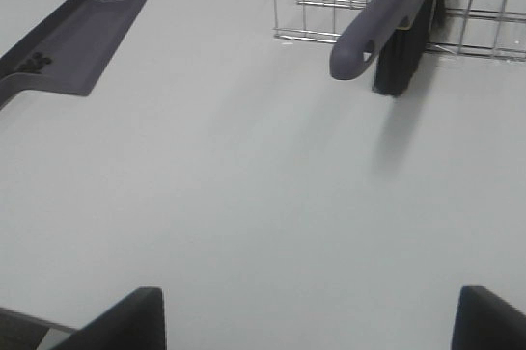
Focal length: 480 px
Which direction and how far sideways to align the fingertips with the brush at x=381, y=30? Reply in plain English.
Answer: In the left-right direction, the brush at x=381, y=30 is displaced from the claw by 6.1 centimeters to the right.
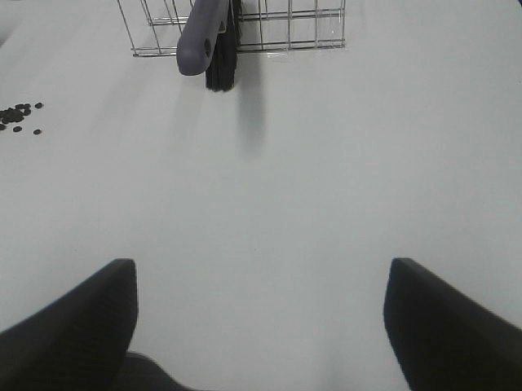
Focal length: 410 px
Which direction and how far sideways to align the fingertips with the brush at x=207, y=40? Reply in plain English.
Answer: In the left-right direction, the brush at x=207, y=40 is displaced from the claw by 4.2 centimeters to the left.
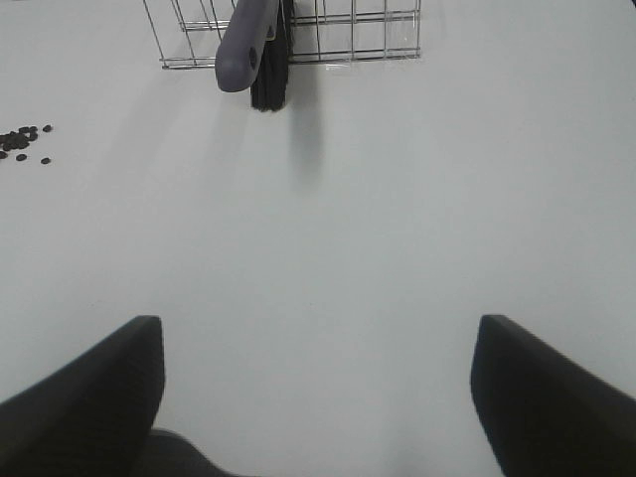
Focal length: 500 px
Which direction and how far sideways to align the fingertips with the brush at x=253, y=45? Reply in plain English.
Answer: In the left-right direction, the brush at x=253, y=45 is displaced from the claw by 4.1 centimeters to the left.
